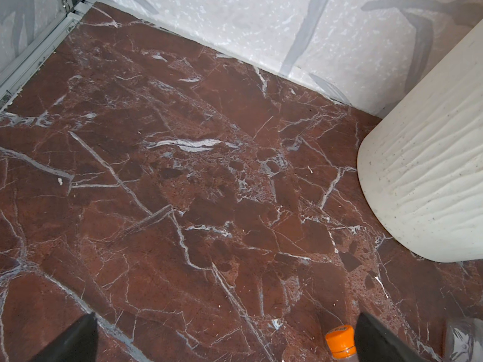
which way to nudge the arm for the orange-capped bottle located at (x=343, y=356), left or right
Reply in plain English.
Compared with the jaws, the orange-capped bottle located at (x=343, y=356) is off to the right.
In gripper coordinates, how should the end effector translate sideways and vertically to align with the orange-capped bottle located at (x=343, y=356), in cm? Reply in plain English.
In the end effector's frame, pointing the fingers straight at the orange-capped bottle located at (x=343, y=356) calls for a shift of 11.6cm right and 16.5cm down.
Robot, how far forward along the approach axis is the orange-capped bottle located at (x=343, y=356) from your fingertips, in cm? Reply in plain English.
The orange-capped bottle located at (x=343, y=356) lies ahead of the gripper tips, along the gripper axis, by 9.1cm.
